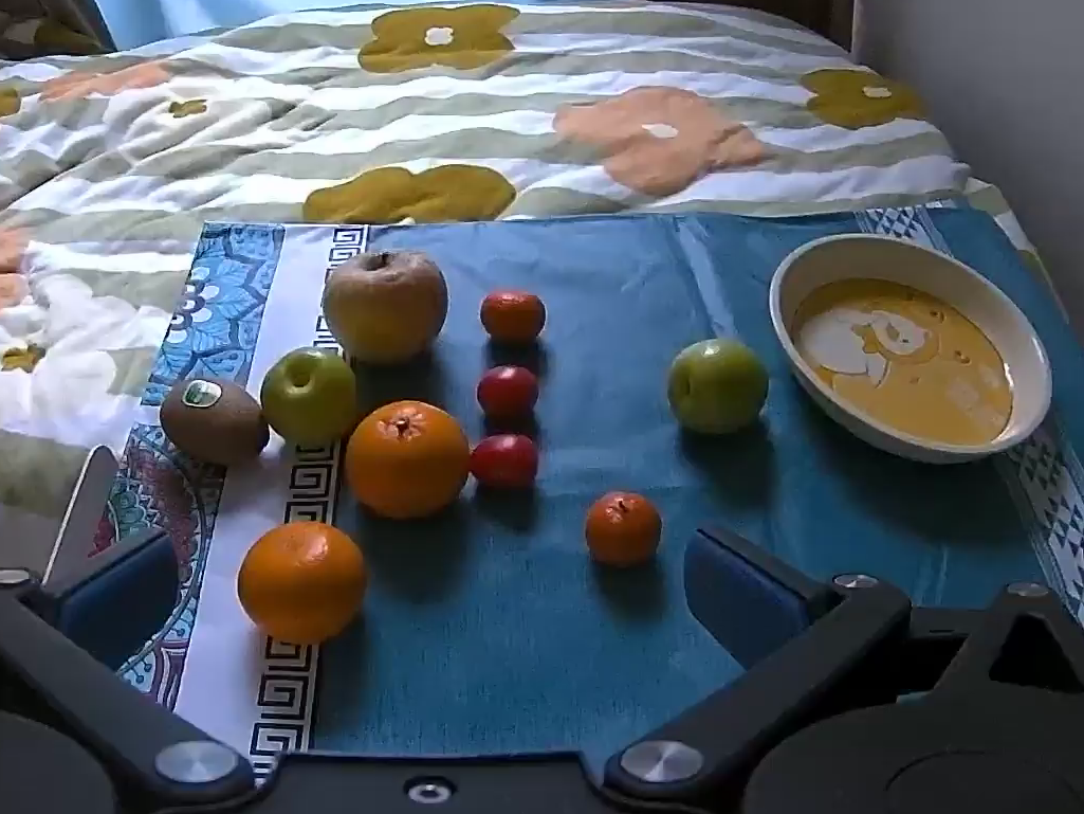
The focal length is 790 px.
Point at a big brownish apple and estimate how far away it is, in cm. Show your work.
Location: (385, 303)
Endpoints: (323, 312), (448, 306)
Apparent size = √((448 − 323)² + (312 − 306)²) = 125 px
Actual size ≈ 7.2 cm
Distance = focal length × actual size / apparent size = 790 × 7.2 / 125 = 45.5 cm
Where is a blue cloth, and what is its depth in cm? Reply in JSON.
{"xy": [655, 670], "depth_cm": 32.2}
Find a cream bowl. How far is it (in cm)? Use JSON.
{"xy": [1014, 326], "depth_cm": 42.2}
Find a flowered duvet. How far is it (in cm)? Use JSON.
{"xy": [337, 120], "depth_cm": 113.2}
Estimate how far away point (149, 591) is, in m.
0.126
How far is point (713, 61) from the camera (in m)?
1.178
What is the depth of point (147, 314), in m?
0.833
